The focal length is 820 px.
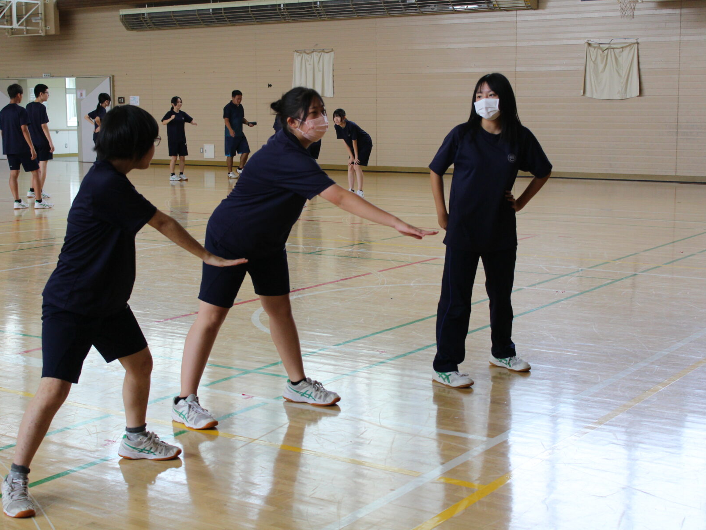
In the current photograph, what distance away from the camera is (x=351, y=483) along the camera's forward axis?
2920mm

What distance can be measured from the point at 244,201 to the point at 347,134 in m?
10.4

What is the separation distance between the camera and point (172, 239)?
2774 millimetres

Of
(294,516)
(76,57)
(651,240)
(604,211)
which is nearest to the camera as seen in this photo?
(294,516)

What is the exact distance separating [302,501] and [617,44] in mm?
16449

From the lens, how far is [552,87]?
1801 cm

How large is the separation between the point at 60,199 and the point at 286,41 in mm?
9170

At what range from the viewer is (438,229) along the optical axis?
9.94 m

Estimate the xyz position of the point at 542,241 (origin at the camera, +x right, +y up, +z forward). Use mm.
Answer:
(2082, 255, 9089)

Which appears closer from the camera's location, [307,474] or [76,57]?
[307,474]

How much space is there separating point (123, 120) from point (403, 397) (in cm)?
189

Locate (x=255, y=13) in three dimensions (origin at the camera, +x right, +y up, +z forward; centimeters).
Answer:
(-244, 629, 2059)

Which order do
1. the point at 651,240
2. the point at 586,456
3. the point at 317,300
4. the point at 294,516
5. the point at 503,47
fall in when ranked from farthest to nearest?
the point at 503,47 > the point at 651,240 > the point at 317,300 > the point at 586,456 > the point at 294,516

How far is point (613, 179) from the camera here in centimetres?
1791

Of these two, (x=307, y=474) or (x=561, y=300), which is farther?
(x=561, y=300)

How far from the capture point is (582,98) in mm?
17809

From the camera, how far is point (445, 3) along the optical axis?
1853cm

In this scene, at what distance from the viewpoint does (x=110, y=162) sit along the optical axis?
2.79 meters

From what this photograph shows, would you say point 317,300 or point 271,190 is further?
point 317,300

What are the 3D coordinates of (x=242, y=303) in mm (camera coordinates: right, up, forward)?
(-805, -279, 6013)

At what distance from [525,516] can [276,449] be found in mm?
1049

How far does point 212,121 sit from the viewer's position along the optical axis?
22015mm

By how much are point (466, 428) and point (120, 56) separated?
71.0 ft
